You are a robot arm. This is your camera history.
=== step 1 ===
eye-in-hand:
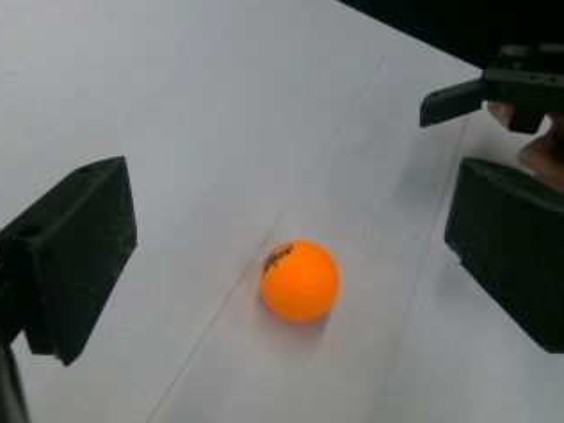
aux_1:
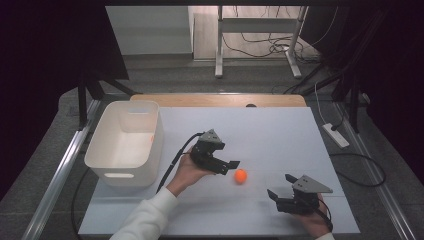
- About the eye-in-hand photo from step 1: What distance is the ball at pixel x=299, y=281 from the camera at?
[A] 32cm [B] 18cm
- B
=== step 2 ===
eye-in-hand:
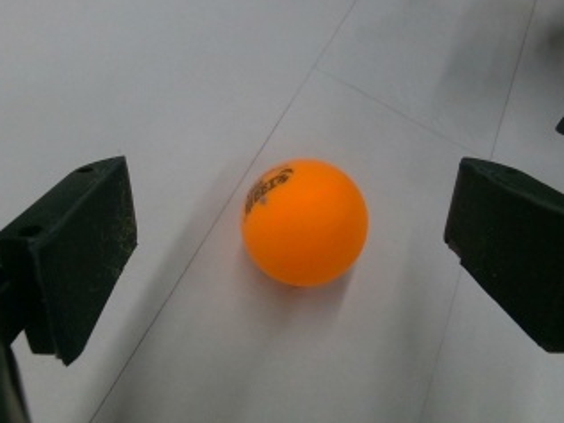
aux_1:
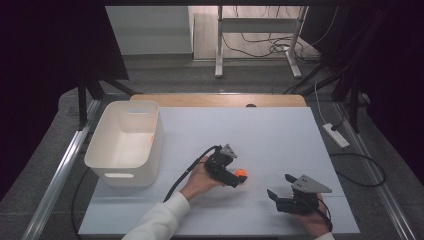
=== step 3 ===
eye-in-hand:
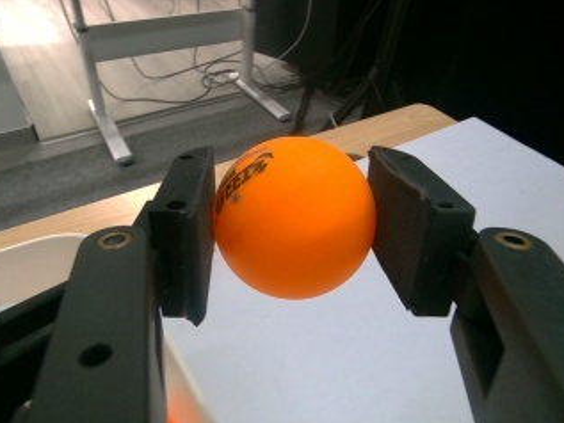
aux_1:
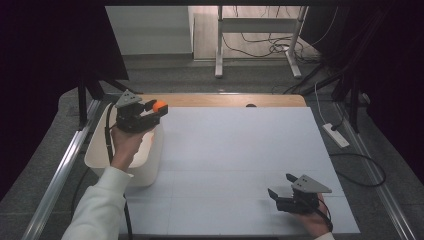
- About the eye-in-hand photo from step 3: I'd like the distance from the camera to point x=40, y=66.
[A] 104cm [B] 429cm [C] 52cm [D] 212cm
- D
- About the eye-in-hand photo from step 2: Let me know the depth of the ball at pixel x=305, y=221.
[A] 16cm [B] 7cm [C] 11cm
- C
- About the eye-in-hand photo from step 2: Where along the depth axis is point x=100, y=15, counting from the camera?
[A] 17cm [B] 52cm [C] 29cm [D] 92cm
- A
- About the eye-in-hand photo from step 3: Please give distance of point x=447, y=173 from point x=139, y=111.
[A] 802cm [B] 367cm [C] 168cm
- C
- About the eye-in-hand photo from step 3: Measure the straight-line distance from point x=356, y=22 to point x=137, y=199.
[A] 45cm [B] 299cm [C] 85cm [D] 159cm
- D
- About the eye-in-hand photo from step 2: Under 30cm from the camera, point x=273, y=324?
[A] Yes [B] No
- A
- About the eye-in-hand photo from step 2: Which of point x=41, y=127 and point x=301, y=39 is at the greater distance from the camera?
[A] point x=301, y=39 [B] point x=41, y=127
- A
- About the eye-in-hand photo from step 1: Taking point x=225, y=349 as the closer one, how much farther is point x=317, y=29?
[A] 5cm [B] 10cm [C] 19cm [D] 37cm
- C
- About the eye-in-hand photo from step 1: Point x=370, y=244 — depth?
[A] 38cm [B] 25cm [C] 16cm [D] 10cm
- B
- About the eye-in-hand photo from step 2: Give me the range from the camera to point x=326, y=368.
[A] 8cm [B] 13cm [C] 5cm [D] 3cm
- B
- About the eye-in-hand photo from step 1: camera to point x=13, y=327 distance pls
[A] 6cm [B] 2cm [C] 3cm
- A
